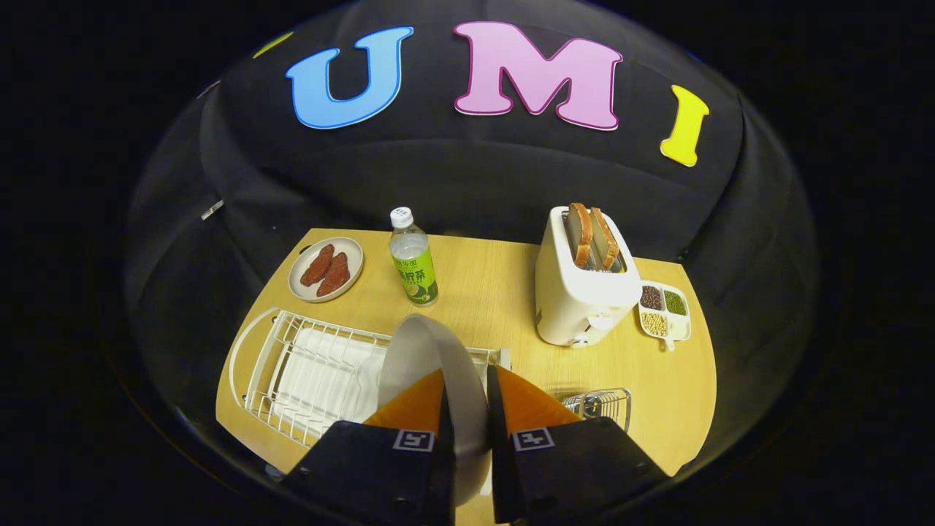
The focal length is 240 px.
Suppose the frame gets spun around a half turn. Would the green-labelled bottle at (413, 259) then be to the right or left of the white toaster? right
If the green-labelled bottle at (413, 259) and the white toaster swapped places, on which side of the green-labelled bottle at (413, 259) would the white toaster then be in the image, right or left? left
